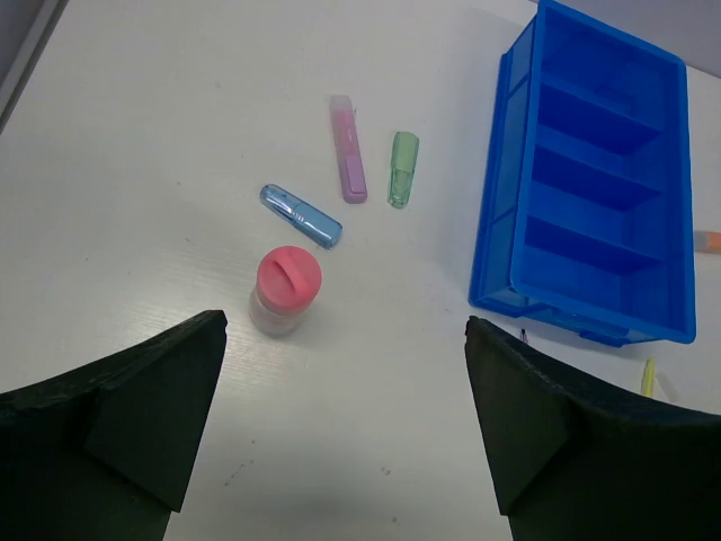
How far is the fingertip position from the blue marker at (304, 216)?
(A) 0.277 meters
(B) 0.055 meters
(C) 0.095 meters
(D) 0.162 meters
(A)
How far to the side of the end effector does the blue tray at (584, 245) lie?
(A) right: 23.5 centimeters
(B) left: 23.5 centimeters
(A)
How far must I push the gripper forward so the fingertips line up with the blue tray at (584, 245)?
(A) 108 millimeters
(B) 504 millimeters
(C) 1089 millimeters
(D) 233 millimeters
(D)
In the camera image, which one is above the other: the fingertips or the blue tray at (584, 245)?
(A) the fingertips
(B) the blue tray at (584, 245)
(B)
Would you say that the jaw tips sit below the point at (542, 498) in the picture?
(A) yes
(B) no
(B)
